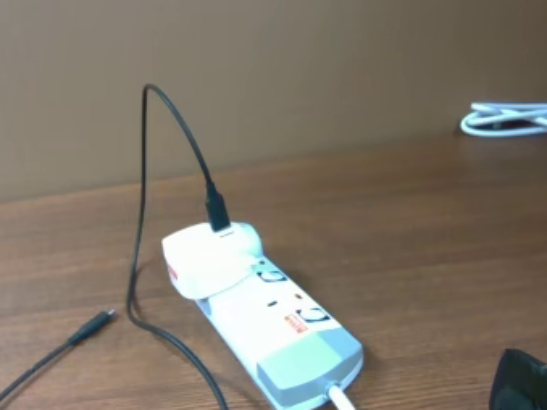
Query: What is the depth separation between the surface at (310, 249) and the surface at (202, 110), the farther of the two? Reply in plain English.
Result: Relative to the camera, the surface at (202, 110) is deeper than the surface at (310, 249) by 14.2 cm.
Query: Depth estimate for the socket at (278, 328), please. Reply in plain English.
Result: From the viewpoint of this photo, the socket at (278, 328) is 34.1 cm away.
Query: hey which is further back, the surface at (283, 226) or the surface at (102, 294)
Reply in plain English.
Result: Seen from the camera, of the surface at (283, 226) and the surface at (102, 294) the further one is the surface at (283, 226).
